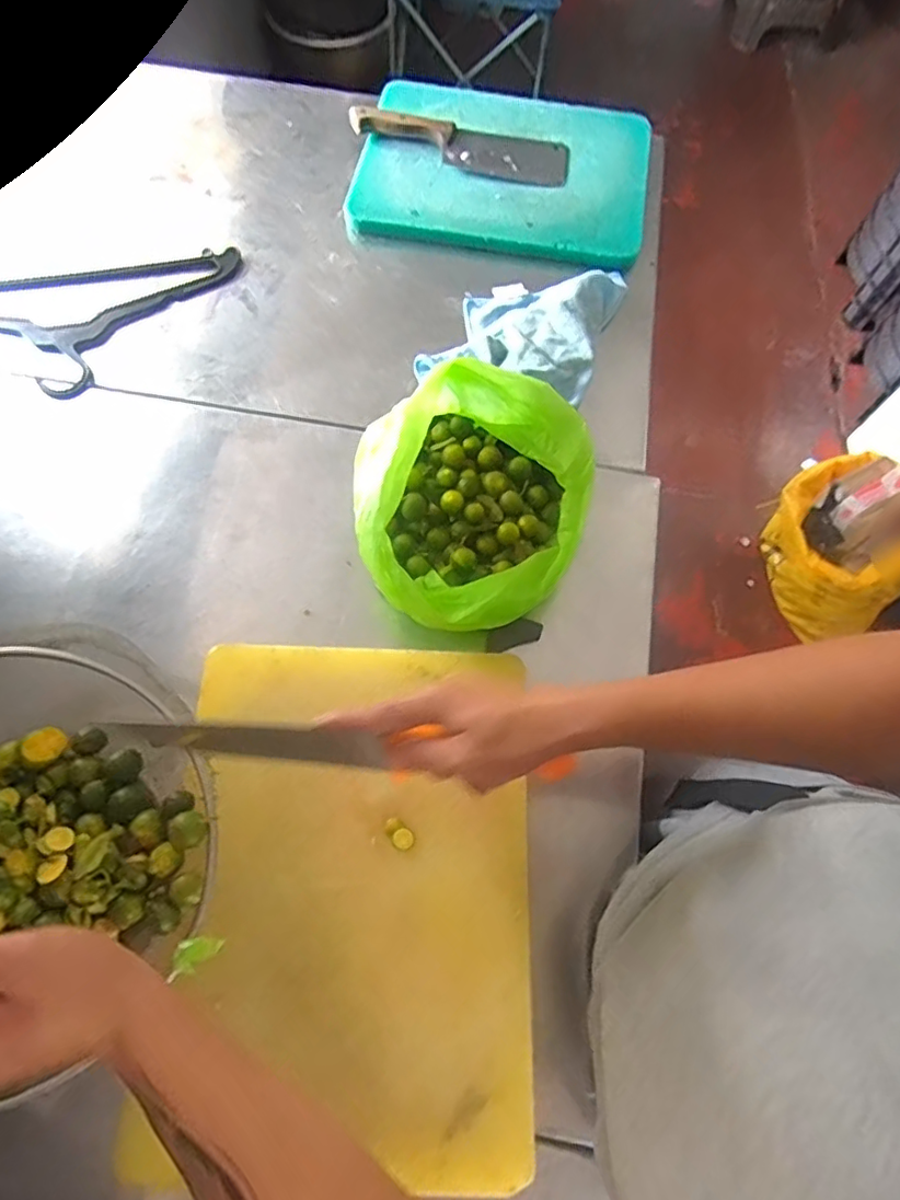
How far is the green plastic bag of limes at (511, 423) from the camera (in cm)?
60.3
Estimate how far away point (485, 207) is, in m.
0.84
